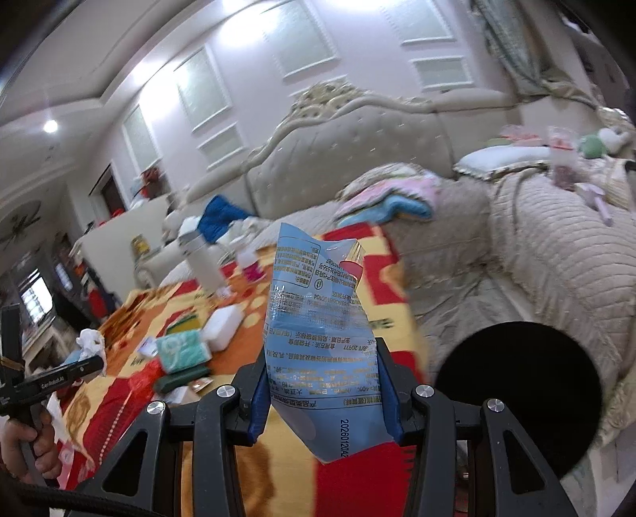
The spot at pixel (146,258) to the spot at pixel (143,298), how far in inches? Round it. Don't use digits.
forty-five inches

The spot at pixel (247,315) to the spot at pixel (437,238), how far in inches? Round it. Don't use digits.
thirty-six inches

The spot at pixel (159,251) to the spot at pixel (253,204), how far in inches? Round it. Don't use digits.
thirty-six inches

Is the spot at pixel (123,384) or is the spot at pixel (146,258) the farther one from the camera?
the spot at pixel (146,258)

How far away from the viewer does the spot at pixel (437,238) sit in inches? Round it. Don't use digits.
forty inches

